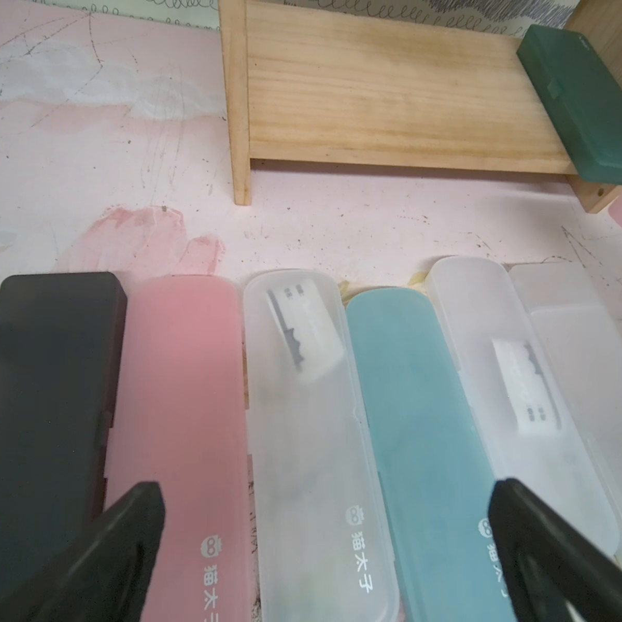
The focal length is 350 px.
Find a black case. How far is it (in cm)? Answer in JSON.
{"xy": [20, 497], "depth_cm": 17.9}
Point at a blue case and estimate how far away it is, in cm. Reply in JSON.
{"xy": [435, 474], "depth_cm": 22.4}
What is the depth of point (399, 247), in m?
0.328
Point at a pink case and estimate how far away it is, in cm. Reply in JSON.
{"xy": [179, 426], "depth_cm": 21.0}
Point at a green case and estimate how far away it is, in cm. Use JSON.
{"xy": [611, 145], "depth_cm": 30.2}
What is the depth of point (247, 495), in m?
0.200
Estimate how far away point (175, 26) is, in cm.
43.6
